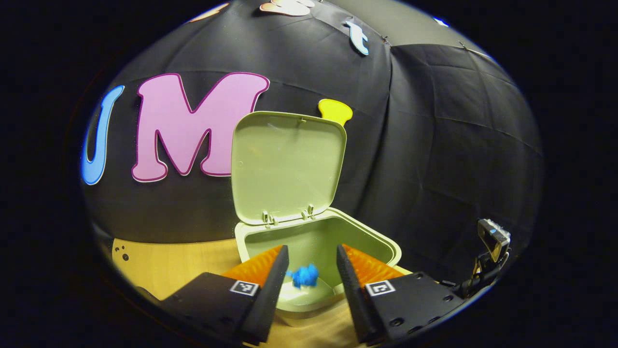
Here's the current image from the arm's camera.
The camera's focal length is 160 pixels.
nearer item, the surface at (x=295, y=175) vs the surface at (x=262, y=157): The surface at (x=262, y=157).
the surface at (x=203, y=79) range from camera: 23 centimetres.
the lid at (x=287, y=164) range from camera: 23 centimetres.
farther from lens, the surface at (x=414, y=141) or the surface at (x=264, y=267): The surface at (x=414, y=141).
